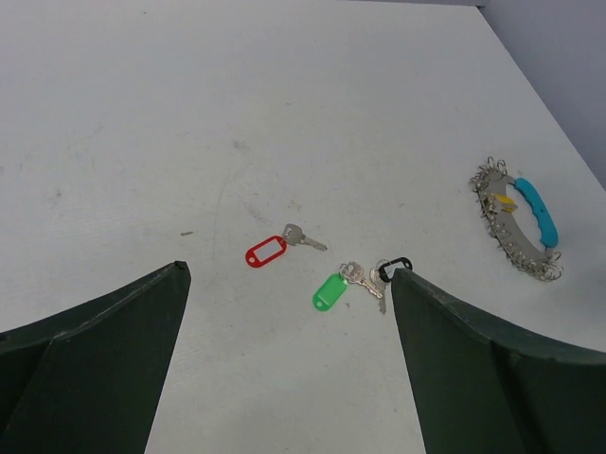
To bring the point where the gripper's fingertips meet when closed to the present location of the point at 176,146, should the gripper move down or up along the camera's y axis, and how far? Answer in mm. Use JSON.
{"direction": "up", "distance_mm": 112}

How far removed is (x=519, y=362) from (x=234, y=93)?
469 millimetres

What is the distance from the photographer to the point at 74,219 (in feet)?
1.141

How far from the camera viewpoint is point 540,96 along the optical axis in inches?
29.55

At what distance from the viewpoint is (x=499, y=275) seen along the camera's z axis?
1.611 ft

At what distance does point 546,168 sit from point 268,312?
1.787ft

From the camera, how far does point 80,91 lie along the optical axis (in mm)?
402

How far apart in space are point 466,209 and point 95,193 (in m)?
0.462

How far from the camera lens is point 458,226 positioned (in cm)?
50.3

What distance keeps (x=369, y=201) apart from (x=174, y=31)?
33.6 cm

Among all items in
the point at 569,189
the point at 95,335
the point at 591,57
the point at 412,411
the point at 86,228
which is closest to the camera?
the point at 95,335

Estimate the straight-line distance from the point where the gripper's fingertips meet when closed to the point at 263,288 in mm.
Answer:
237

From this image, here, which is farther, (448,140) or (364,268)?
(448,140)

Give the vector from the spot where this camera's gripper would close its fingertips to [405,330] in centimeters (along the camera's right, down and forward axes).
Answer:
(4.2, 1.8, -1.9)

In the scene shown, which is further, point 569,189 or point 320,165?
point 569,189

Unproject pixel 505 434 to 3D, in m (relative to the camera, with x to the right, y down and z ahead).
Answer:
(0.037, 0.037, 0.068)

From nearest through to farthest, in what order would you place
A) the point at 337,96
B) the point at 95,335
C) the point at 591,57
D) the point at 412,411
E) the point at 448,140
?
the point at 95,335 < the point at 412,411 < the point at 337,96 < the point at 448,140 < the point at 591,57

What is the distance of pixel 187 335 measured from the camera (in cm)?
34.0

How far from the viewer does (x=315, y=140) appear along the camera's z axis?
0.483 meters

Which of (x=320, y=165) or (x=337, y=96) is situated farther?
(x=337, y=96)

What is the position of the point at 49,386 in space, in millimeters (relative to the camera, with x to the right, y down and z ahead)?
(-48, 30, 70)

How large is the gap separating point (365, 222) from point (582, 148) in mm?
545

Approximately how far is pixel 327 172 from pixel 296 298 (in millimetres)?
168

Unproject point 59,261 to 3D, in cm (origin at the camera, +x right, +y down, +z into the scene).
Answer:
(-21.6, 2.7, 32.9)

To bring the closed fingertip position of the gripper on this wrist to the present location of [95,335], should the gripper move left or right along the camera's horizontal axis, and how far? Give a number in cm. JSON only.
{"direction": "left", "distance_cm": 4.2}

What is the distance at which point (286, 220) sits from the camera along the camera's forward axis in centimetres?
42.1

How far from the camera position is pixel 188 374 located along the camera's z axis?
0.327 m
